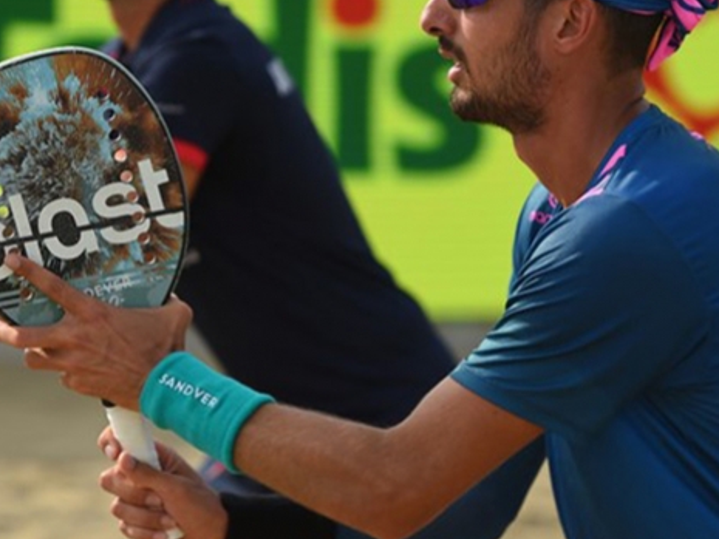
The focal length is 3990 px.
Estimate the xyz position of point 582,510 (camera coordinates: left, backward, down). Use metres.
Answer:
(-0.27, -4.92, 0.30)

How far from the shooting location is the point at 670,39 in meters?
5.08

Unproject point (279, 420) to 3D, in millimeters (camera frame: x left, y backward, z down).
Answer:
(96, -4773, 181)

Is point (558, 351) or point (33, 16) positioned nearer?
point (558, 351)

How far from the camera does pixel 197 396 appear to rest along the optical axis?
472cm

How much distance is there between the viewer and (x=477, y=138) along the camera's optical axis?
16225 millimetres

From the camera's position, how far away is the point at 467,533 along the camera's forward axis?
5.50m

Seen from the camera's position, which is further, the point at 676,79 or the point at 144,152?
the point at 676,79

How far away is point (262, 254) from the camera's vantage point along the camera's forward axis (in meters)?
7.38

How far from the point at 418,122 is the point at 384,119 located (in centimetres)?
14

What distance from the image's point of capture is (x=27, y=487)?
13.7 metres

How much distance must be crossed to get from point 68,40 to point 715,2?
442 inches

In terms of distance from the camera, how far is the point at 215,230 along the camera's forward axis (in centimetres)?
740

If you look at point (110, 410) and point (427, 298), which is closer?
point (110, 410)

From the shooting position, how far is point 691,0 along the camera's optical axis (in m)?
5.01

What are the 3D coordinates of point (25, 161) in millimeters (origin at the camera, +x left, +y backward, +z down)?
(405, -4834, -131)

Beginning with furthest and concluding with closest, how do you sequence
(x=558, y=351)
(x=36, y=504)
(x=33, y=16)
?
(x=33, y=16) → (x=36, y=504) → (x=558, y=351)

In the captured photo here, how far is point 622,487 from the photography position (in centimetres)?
473

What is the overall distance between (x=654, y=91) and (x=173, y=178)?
447 inches

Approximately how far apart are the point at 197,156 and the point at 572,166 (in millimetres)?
2184

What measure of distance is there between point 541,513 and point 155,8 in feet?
18.2

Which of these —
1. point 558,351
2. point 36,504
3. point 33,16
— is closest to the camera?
point 558,351

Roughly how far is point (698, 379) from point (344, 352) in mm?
2862
